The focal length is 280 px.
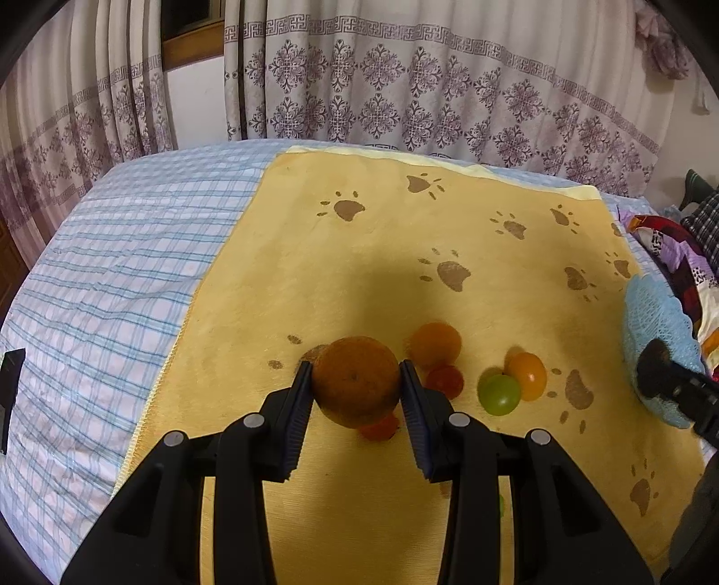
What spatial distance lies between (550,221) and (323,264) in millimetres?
376

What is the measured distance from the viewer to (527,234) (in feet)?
1.112

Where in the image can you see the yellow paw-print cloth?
(360, 252)

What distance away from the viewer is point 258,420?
0.073 metres

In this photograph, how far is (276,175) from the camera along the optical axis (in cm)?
37.8

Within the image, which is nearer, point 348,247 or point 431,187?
point 348,247

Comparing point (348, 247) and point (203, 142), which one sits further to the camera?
point (203, 142)

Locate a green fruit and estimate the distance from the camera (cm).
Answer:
[499,394], 17.8 cm

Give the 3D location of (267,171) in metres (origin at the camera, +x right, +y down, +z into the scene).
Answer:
(-0.139, -0.195, 0.384)

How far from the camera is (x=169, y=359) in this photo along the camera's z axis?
197 mm

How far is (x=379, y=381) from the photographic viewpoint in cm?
10.0

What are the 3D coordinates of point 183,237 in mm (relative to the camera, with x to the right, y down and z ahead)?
(-227, -78, 305)

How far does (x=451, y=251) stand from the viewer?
30.2 centimetres

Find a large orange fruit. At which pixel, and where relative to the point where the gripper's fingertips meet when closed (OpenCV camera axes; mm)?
(355,380), offset (0, -4, -32)

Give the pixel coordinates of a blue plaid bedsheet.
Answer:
(113, 270)

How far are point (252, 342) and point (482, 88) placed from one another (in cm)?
78.2

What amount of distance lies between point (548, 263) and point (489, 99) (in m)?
0.548

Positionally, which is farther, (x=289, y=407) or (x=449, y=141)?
(x=449, y=141)

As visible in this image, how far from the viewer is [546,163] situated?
68.9 centimetres

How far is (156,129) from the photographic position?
1.975ft

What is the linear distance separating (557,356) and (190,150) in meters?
0.729

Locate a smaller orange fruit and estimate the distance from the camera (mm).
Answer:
(436, 344), 200 mm

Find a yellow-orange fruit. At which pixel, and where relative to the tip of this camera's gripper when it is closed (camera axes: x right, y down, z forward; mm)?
(528,375), offset (139, 28, 55)
